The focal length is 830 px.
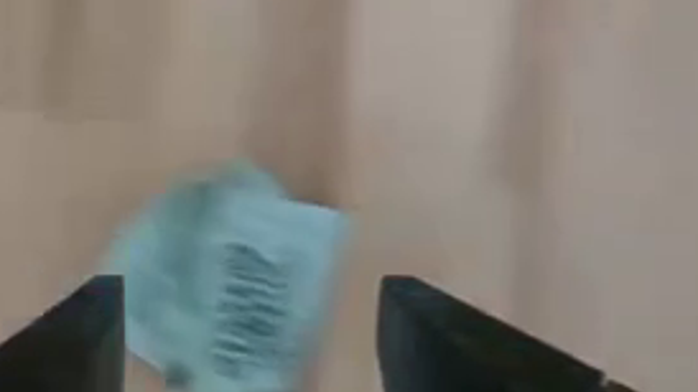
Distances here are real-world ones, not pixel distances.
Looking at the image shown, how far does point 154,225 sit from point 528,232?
90 millimetres

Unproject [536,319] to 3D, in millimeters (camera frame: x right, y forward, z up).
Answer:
(42, 208, -29)

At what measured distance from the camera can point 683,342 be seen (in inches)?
8.26

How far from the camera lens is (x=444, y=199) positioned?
207 millimetres

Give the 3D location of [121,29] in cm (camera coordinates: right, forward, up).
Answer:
(-5.8, 20.4, 4.3)

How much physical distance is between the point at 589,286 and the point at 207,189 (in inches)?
3.63

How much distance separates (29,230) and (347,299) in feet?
0.274

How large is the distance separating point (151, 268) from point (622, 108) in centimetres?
11.8

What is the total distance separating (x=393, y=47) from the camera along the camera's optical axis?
0.678 feet

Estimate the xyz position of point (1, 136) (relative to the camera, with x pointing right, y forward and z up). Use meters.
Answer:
(-0.091, 0.203, 0.016)

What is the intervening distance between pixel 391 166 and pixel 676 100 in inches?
2.61

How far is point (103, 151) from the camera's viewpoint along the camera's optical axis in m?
0.205

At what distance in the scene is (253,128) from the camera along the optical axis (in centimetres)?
20.5

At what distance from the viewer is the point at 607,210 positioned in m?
0.209

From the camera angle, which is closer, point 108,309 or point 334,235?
point 108,309

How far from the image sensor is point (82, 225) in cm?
20.6

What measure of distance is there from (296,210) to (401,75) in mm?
42

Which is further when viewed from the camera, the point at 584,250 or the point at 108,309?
the point at 584,250

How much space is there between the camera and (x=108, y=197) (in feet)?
0.677

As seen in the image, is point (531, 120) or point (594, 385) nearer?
point (594, 385)

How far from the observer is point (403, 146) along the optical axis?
0.207 meters
